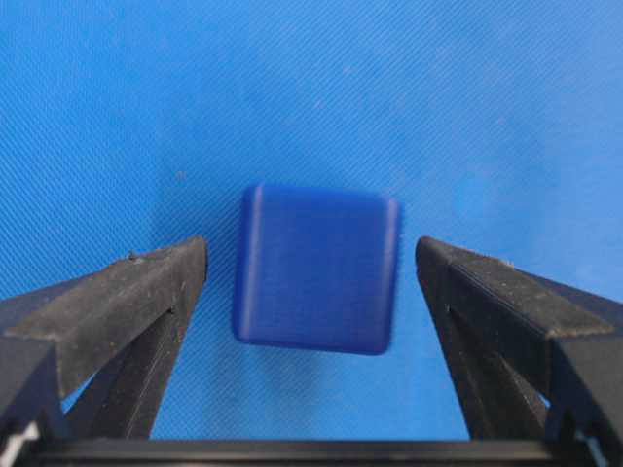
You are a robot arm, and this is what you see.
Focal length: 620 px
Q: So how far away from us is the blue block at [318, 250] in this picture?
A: around 146 millimetres
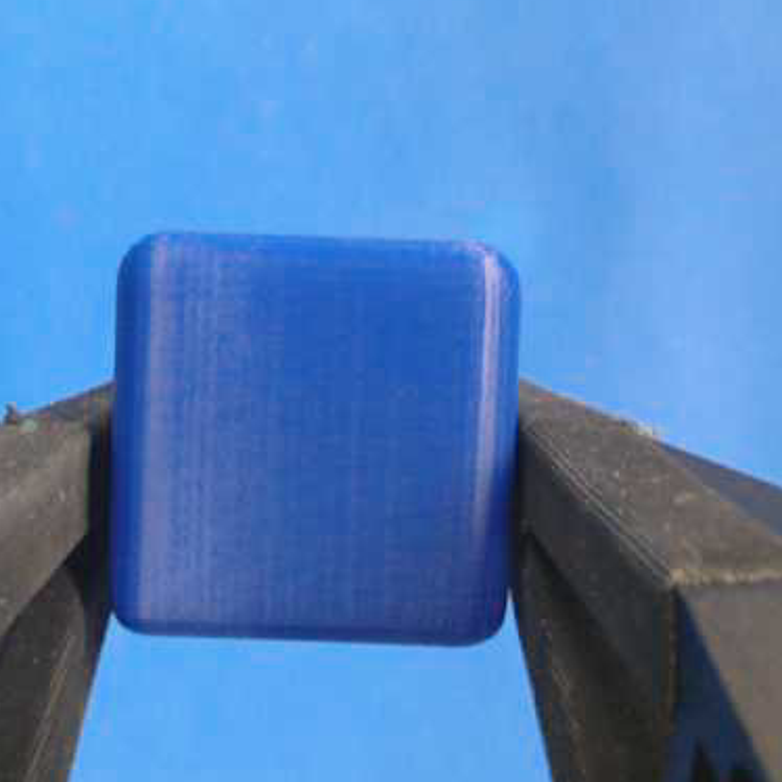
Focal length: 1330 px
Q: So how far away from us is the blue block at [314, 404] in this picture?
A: around 130 millimetres
